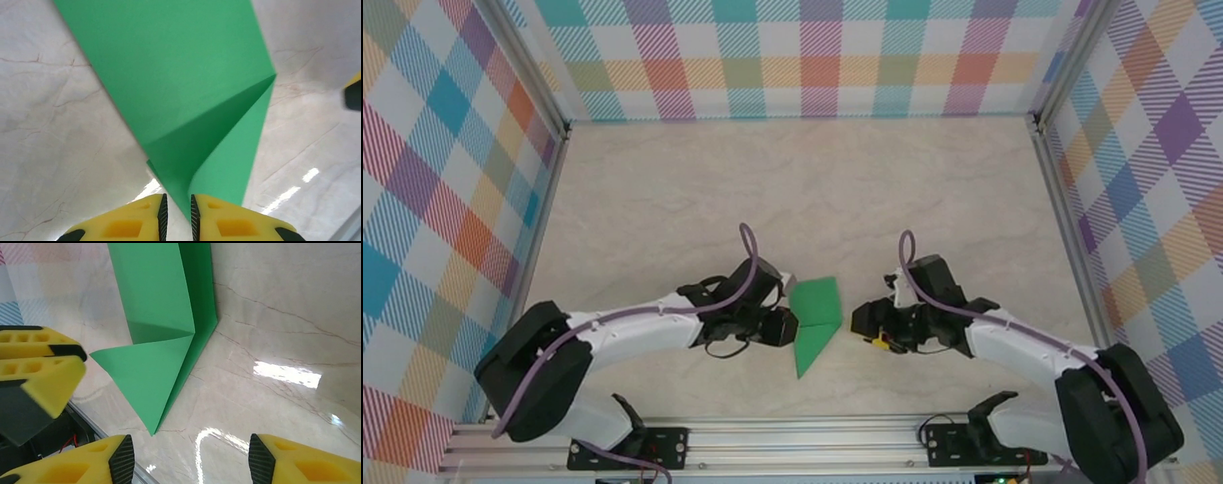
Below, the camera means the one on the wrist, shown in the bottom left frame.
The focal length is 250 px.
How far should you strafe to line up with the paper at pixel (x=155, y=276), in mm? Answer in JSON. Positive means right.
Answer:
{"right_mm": -20}
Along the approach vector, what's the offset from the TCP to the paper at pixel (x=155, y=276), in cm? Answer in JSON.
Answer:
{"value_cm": 8.3}
